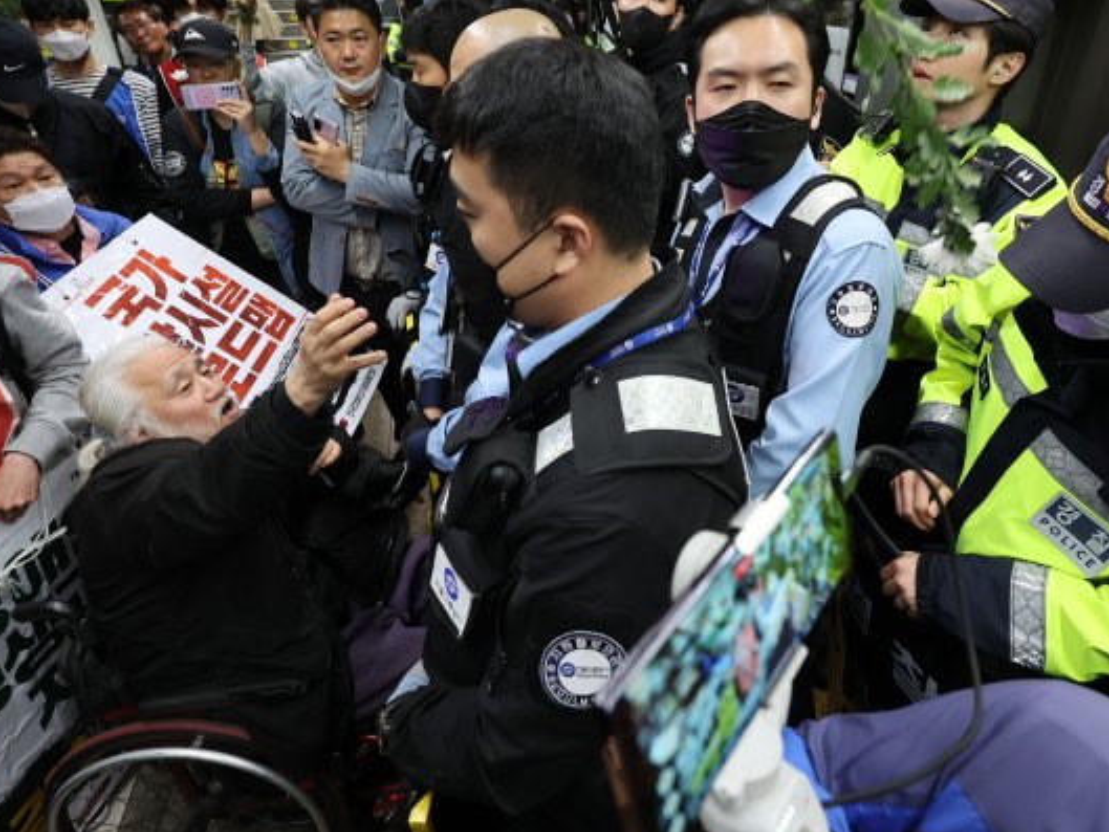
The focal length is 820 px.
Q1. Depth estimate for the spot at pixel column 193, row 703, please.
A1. 87.9cm.

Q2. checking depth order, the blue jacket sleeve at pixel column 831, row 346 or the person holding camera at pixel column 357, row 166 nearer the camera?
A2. The blue jacket sleeve.

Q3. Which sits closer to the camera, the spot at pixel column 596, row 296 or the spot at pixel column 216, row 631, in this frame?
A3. The spot at pixel column 596, row 296.

